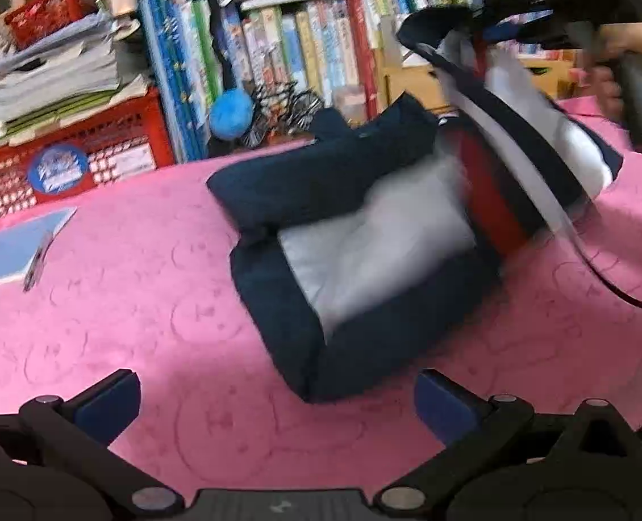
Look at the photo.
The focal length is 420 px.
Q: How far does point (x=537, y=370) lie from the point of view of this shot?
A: I'd say 22.0 cm.
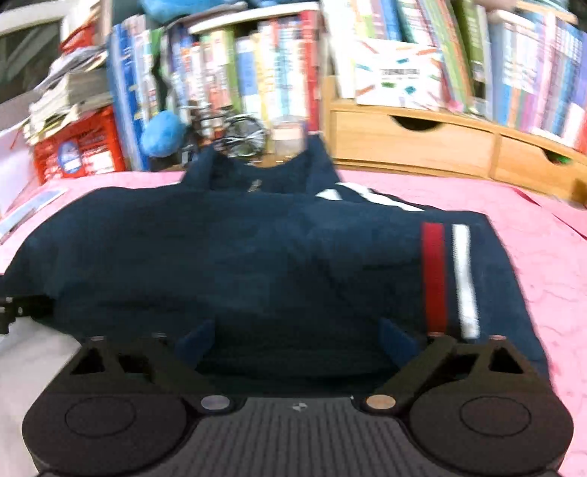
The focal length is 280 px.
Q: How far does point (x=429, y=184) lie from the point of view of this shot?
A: I'd say 32.6 cm.
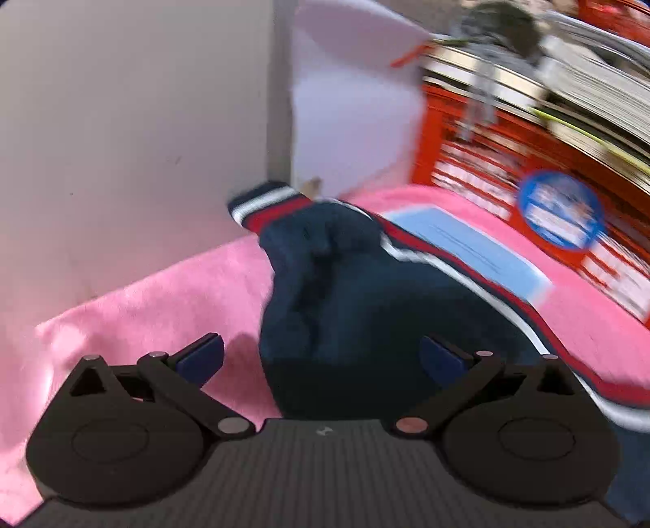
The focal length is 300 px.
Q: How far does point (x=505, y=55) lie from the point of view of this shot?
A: I'd say 21.0 cm.
